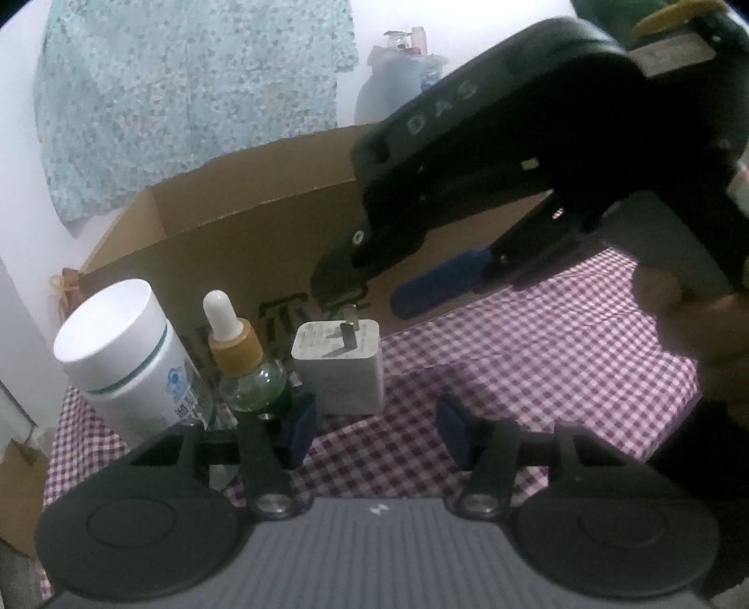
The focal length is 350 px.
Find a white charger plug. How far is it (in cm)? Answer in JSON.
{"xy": [340, 370], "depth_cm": 17.9}
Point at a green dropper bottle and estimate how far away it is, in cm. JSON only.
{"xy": [248, 375], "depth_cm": 15.1}
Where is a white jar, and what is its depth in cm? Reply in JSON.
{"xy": [117, 356], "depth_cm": 10.8}
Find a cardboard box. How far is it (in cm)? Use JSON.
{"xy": [244, 244], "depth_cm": 17.0}
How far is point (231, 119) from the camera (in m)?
1.16
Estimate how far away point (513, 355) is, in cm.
23.4
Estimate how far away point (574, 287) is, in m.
0.29
